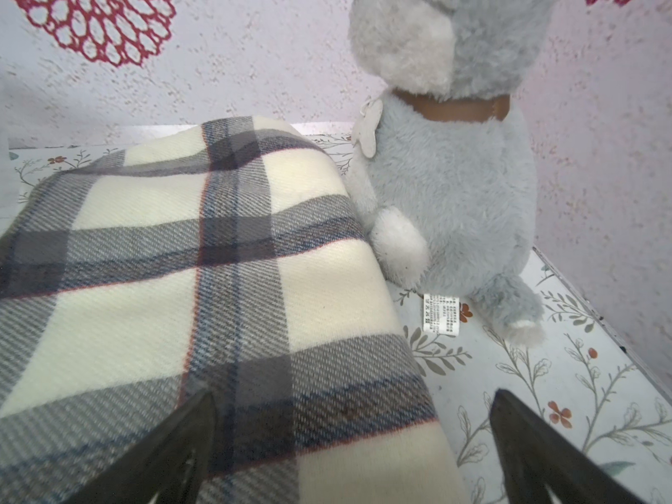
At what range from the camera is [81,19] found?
357 millimetres

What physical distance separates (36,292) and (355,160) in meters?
0.217

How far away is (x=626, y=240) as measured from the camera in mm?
234

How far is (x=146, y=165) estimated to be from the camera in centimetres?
29.2

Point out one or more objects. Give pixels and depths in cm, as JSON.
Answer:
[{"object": "plaid scarf", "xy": [173, 270], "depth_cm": 20.1}]

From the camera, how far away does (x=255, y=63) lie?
41.0 cm

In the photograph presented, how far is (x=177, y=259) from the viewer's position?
8.08 inches

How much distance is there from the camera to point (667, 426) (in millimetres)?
160

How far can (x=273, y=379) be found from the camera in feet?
0.507

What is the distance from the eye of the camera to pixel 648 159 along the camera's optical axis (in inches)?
8.35

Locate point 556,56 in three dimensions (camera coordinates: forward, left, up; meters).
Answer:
(0.279, -0.233, 0.191)

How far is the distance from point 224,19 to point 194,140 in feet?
0.605

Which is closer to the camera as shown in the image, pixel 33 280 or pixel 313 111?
pixel 33 280

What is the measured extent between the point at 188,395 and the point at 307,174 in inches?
6.81

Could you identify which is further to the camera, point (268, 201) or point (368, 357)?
point (268, 201)

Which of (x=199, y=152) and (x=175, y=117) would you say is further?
(x=175, y=117)

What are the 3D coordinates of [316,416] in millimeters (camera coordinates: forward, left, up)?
(140, 9, -75)

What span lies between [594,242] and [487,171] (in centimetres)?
18.9
